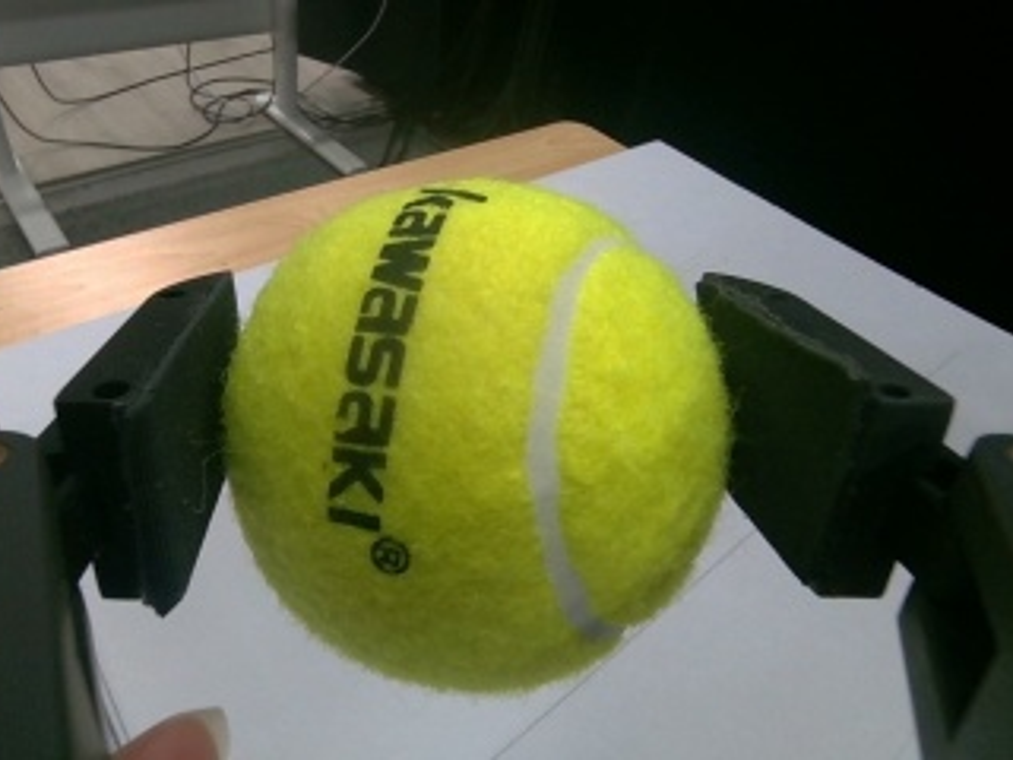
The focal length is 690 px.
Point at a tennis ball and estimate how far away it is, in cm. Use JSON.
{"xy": [479, 403], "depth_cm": 7.6}
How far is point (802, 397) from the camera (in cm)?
8.6
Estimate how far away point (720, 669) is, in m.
0.28
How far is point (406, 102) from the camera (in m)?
1.96
